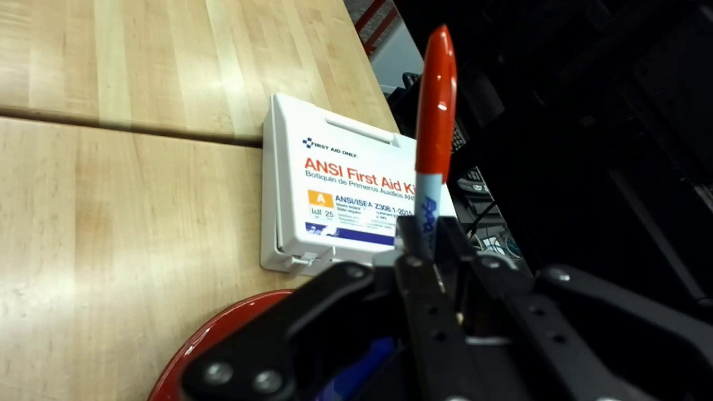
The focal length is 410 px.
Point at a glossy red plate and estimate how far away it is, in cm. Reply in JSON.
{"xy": [238, 313], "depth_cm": 32.9}
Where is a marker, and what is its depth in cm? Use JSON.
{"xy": [436, 96], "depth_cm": 15.3}
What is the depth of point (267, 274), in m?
0.392
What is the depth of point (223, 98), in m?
0.478
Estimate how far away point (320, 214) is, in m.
0.372
